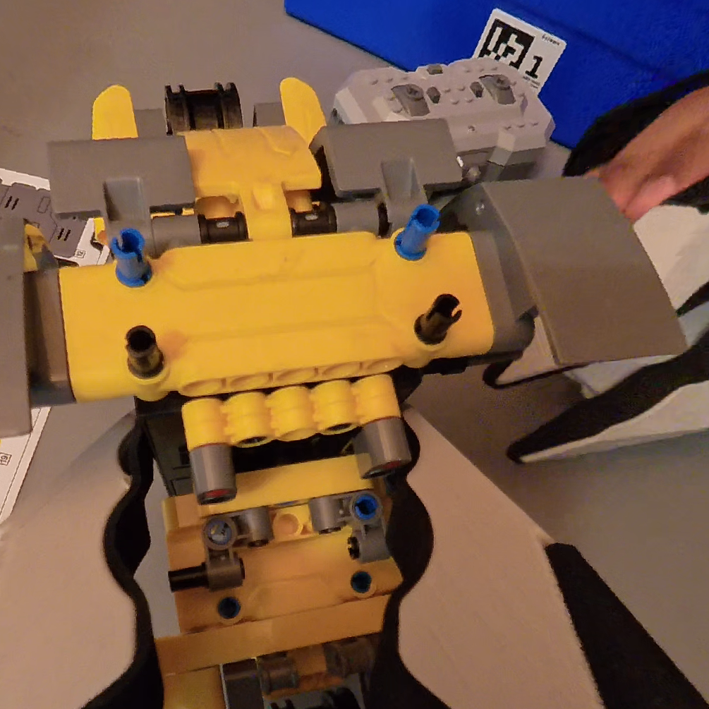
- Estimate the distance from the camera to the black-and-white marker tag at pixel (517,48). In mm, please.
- about 348 mm
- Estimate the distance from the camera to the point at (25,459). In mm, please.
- about 186 mm
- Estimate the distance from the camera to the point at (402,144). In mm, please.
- about 123 mm
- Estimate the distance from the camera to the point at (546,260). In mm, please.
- about 113 mm
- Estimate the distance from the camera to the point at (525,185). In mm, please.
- about 124 mm
